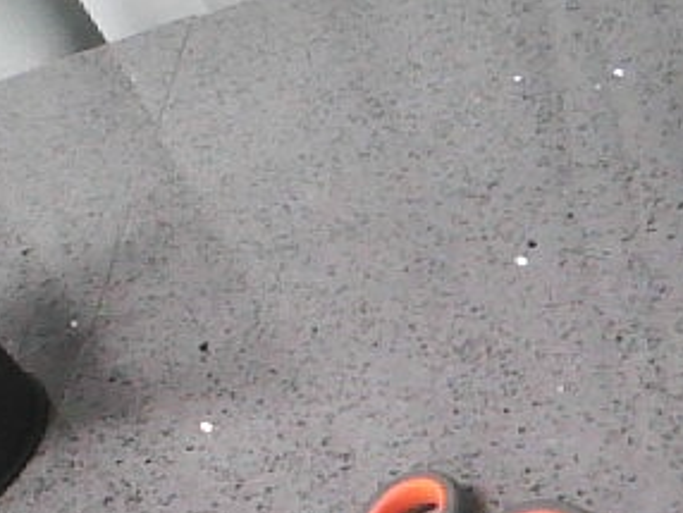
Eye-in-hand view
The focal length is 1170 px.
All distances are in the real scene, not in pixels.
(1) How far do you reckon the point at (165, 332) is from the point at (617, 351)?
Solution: Roughly 17.9cm in a straight line.
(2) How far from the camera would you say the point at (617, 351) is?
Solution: Estimated at 34.4cm.
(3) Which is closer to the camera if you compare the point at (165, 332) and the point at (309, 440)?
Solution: the point at (309, 440)
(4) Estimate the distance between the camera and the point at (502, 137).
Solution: Depth: 44.9cm.
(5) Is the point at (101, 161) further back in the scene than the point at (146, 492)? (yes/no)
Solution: Yes.
